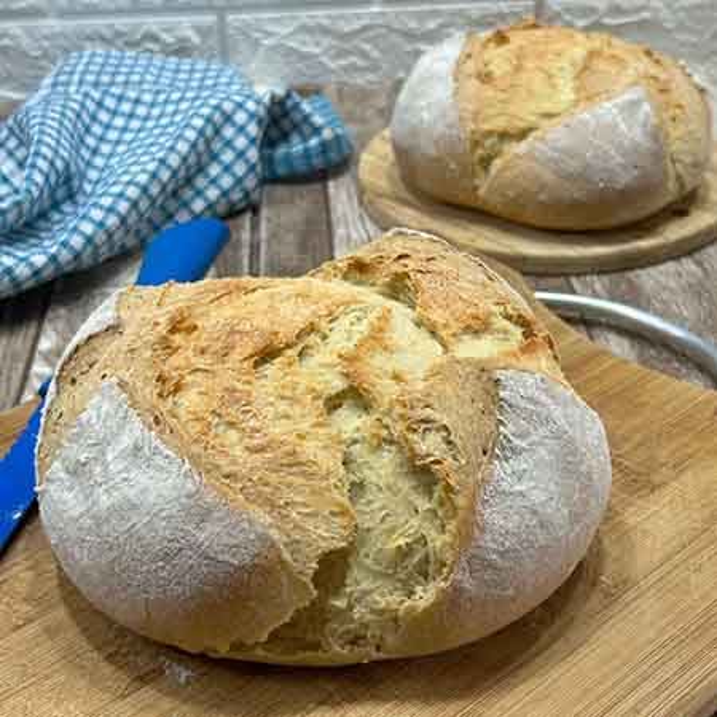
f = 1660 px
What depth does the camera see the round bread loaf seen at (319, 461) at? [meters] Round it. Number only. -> 0.63
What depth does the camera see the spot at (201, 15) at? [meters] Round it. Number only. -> 1.33
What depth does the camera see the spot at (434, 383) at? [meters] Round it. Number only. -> 0.65
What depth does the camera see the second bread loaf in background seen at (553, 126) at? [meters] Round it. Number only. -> 0.99
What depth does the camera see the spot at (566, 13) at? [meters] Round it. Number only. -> 1.36
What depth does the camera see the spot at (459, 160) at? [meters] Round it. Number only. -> 1.01
